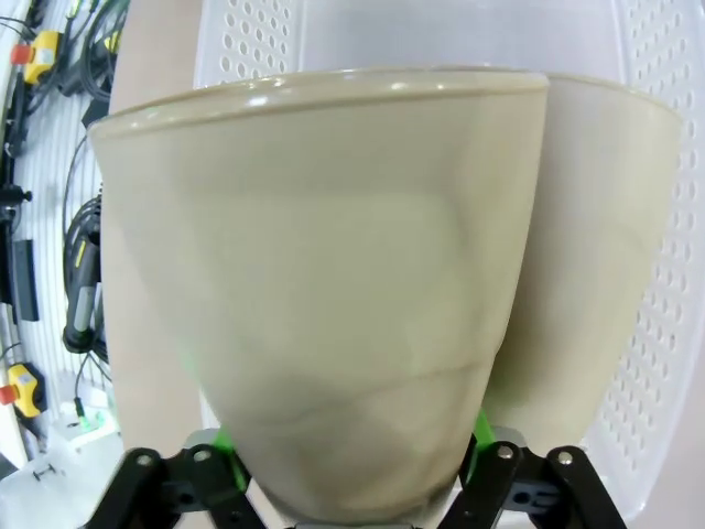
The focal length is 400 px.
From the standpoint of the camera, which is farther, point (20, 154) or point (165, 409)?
point (20, 154)

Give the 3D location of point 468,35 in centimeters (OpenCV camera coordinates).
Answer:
(6.3, -13.5, 18.8)

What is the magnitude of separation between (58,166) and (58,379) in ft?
1.20

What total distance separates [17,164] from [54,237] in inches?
8.86

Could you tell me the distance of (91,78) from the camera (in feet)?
1.37

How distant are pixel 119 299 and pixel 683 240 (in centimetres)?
36.3

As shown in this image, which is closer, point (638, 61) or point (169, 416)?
point (638, 61)

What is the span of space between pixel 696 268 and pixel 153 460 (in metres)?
0.18

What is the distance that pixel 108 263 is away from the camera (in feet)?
0.94

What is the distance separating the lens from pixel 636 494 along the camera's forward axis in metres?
0.12

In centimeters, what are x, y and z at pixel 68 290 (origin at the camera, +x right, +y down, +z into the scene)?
(-43.8, 1.7, 50.5)

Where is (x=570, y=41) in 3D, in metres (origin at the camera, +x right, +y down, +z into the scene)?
(0.119, -0.131, 0.171)

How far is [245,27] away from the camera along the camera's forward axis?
16.6 centimetres

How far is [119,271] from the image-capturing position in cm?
28.5

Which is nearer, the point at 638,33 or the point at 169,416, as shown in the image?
the point at 638,33

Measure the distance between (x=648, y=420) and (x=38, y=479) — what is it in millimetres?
608

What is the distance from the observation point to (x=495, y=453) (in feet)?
0.31

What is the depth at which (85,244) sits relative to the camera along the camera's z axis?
0.43 metres

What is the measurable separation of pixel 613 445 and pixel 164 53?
1.270 feet

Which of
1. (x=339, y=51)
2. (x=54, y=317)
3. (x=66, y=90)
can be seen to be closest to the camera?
(x=339, y=51)

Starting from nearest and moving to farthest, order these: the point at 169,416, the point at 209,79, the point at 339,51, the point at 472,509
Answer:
the point at 472,509
the point at 209,79
the point at 339,51
the point at 169,416

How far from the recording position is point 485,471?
0.286 ft

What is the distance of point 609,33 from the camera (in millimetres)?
162
